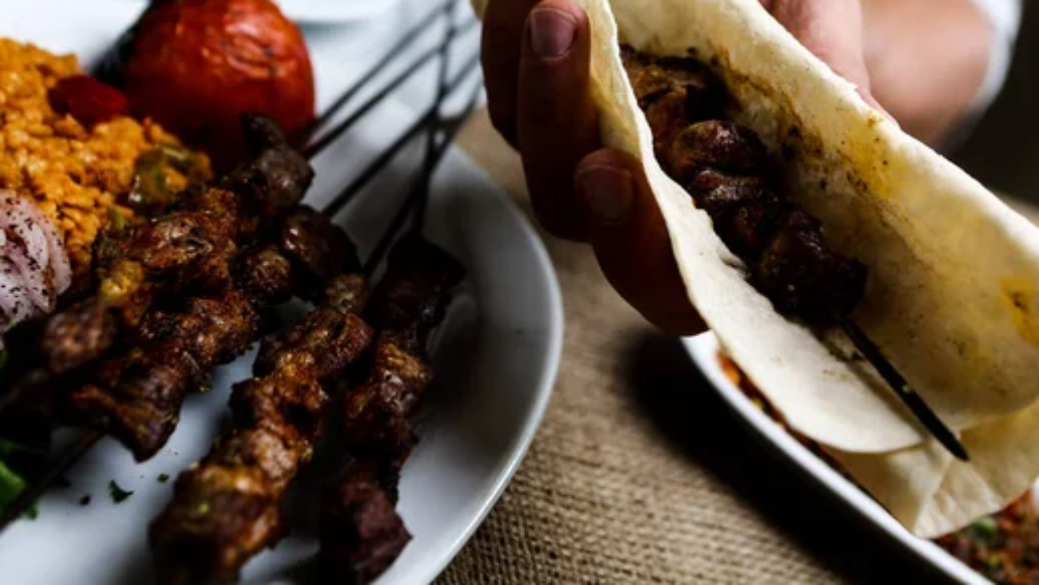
How much distance separates the camera from the meat skewer located at (x=758, y=212) (centimetres)?
Answer: 42.1 cm
how far is it the grilled tomato located at (x=218, y=65) to the meat skewer located at (x=758, y=212)
In centimetres, please.
Answer: 18.5 cm
How wide is the metal skewer located at (x=903, y=388), so I know how far to open the claw (centimetres)?
Answer: 0.5 cm
What's the actual width across the meat skewer located at (x=758, y=212) (centimetres)?
Answer: 2.0 cm
Need to know the nearer one: the metal skewer located at (x=903, y=388) or the grilled tomato.
Answer: the metal skewer
